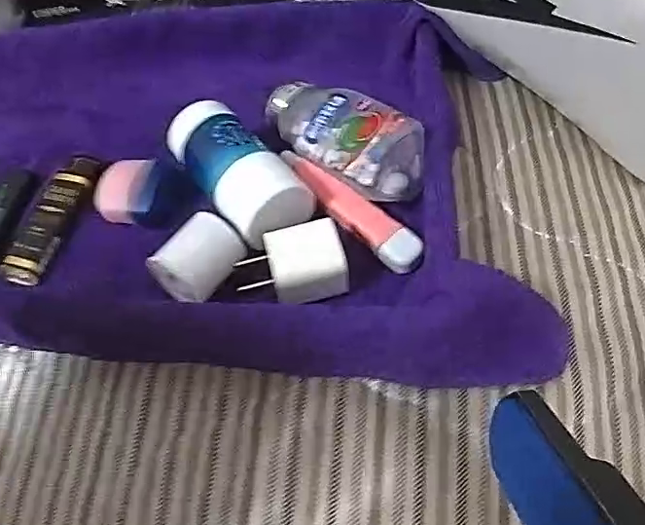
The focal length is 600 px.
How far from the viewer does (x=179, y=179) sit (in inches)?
11.32

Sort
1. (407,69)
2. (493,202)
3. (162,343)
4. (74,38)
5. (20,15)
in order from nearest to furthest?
(162,343) → (493,202) → (407,69) → (74,38) → (20,15)

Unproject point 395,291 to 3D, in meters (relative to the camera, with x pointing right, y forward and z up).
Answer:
(0.031, 0.251, -0.012)

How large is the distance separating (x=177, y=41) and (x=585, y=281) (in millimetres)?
266

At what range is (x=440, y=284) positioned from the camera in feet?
0.70

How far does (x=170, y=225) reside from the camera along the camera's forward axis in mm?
282

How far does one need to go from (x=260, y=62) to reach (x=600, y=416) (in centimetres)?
26.3

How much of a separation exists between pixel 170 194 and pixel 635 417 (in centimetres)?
23.2

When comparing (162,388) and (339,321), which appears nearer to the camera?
(339,321)

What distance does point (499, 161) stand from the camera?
29.6 centimetres

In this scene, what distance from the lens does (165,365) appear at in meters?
0.24

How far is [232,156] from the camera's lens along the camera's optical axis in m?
0.26

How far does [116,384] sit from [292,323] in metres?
0.09

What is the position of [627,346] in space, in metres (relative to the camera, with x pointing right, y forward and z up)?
(0.131, 0.231, -0.037)

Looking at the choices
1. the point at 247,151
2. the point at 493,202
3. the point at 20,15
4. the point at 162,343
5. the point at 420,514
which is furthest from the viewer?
the point at 20,15

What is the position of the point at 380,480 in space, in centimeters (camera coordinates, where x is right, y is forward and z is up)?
(2.3, 21.3, -8.1)

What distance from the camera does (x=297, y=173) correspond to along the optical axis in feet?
0.89

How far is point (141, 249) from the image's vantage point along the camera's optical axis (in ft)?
0.90

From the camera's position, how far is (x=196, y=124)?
0.27 meters

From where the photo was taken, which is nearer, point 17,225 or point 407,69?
point 17,225

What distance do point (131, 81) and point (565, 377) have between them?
29.5cm

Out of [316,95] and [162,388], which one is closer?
[162,388]

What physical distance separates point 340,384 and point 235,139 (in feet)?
0.38
